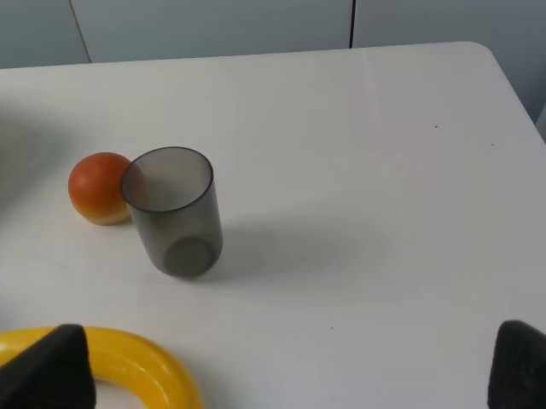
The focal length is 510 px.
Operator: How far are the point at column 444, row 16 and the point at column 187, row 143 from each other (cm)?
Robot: 43.7 cm
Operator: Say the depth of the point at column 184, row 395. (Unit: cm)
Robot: 33.7 cm
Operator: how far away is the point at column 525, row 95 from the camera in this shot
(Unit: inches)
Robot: 33.2 in
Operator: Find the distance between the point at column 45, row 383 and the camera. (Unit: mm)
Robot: 99 mm
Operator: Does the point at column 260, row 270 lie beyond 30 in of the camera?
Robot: no
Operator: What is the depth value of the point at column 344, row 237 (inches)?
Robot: 18.3 in
